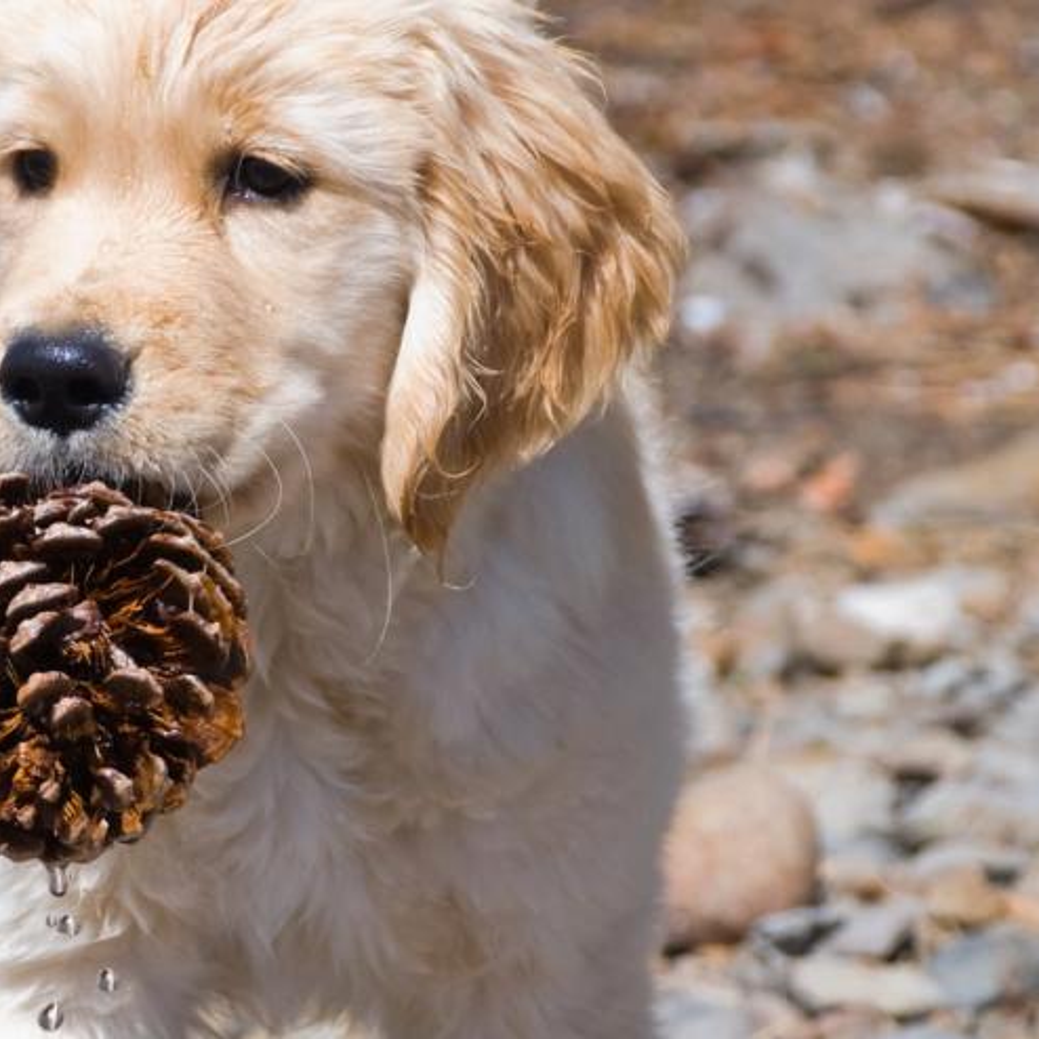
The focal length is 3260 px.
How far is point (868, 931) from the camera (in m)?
4.93
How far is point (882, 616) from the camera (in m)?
6.15
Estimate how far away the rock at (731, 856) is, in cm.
499.2
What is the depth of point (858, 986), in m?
4.77
